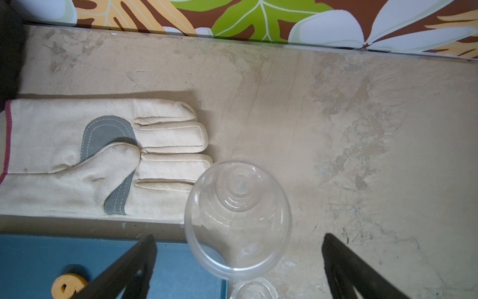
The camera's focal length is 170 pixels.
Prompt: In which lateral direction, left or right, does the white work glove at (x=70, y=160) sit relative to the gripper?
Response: My answer: left.

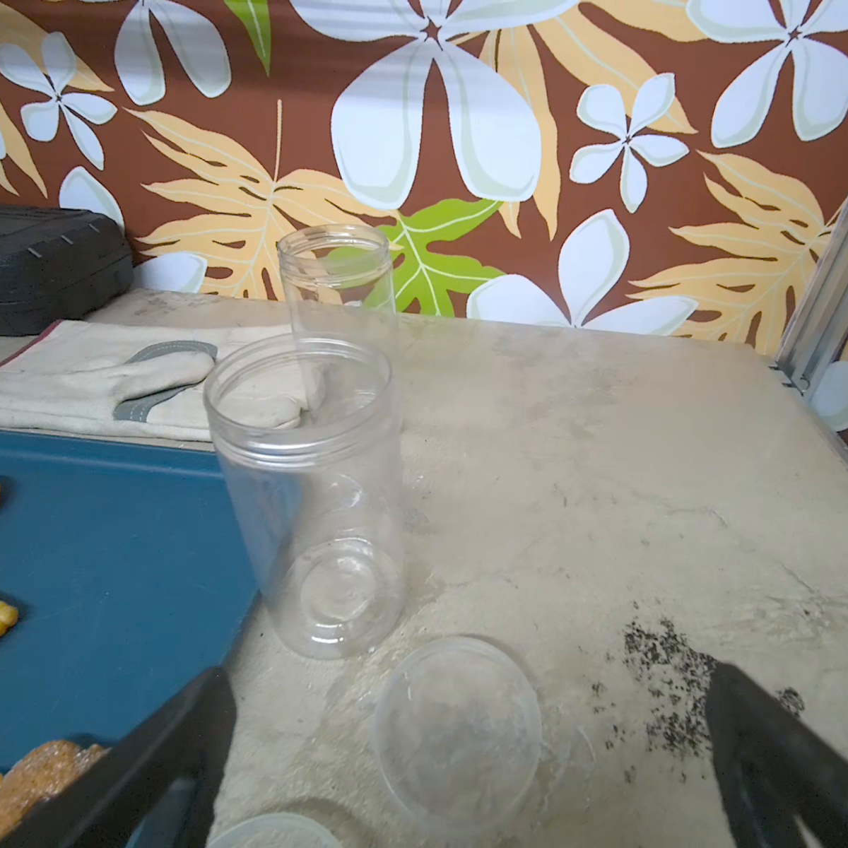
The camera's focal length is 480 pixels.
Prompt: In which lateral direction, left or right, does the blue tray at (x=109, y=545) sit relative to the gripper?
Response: My answer: left.

